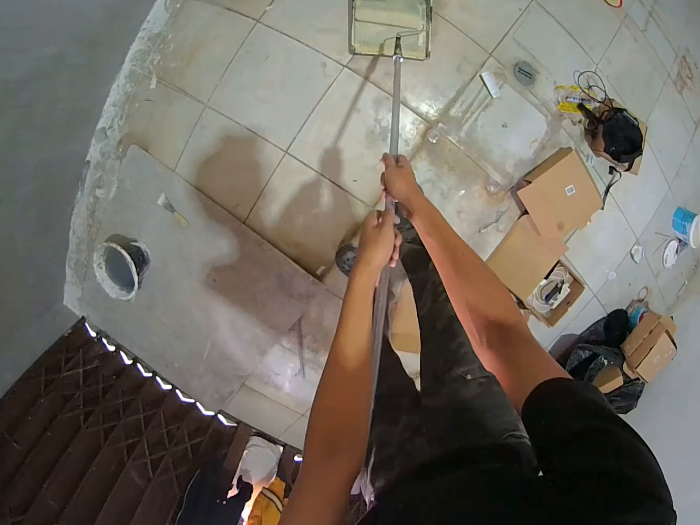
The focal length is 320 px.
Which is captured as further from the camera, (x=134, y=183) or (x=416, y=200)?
(x=134, y=183)

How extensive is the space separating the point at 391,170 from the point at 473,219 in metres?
0.787

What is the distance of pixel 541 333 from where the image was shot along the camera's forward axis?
1345 mm

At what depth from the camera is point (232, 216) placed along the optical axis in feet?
4.099

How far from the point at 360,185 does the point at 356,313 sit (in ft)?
2.830

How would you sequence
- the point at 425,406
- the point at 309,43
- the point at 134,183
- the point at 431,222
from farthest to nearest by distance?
the point at 134,183 > the point at 309,43 > the point at 425,406 > the point at 431,222

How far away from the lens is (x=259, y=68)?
1.006 metres

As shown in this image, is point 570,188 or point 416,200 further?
point 570,188

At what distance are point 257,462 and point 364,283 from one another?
160.1 cm

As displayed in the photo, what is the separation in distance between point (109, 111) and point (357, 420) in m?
1.591

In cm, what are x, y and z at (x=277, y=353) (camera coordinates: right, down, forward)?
(-35.3, 44.6, 152.4)

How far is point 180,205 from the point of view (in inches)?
48.67

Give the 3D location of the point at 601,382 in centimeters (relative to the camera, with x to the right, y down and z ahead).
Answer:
(123.2, 54.8, 112.8)

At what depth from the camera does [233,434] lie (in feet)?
5.352

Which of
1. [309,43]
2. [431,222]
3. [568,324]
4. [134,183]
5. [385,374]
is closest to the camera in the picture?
[431,222]

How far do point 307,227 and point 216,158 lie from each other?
0.468 m

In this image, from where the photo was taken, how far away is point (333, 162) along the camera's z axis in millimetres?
1162

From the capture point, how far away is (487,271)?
39.5 cm

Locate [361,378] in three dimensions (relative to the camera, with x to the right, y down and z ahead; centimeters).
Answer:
(1.5, 14.2, 37.7)

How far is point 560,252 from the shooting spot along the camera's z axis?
116.4 centimetres

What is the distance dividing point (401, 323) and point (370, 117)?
0.873 meters

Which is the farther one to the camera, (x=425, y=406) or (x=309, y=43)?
(x=309, y=43)

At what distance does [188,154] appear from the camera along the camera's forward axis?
115.3 cm
